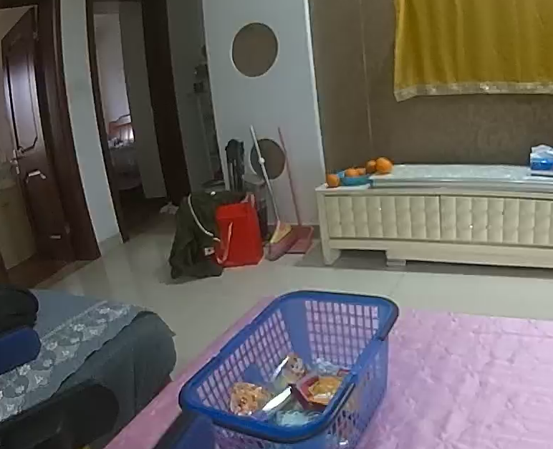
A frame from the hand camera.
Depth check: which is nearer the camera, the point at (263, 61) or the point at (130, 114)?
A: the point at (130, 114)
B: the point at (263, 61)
B: the point at (263, 61)
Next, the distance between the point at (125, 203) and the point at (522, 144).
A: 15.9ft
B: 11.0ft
B: 11.0ft
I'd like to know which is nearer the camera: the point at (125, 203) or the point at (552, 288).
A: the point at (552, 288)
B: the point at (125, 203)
A: the point at (552, 288)
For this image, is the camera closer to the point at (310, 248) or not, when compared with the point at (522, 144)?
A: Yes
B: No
B: No
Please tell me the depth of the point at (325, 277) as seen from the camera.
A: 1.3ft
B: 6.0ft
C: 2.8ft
B: 6.0ft
